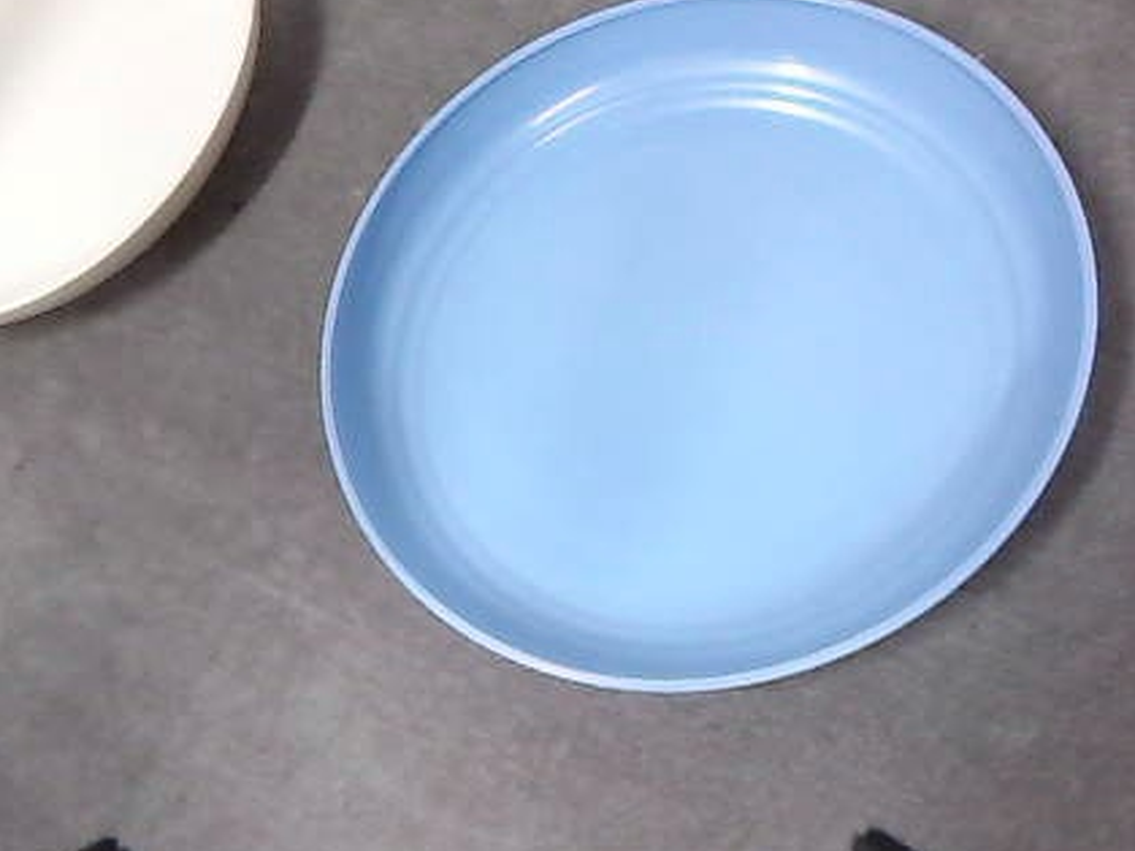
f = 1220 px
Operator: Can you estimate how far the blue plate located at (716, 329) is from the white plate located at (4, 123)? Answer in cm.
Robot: About 25.6 cm apart.
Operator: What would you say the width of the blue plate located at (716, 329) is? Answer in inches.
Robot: Maybe 7.9 in.
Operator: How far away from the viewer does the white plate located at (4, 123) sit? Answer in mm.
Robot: Somewhere near 417 mm.
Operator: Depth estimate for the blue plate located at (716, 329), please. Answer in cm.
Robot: Depth: 33.8 cm.
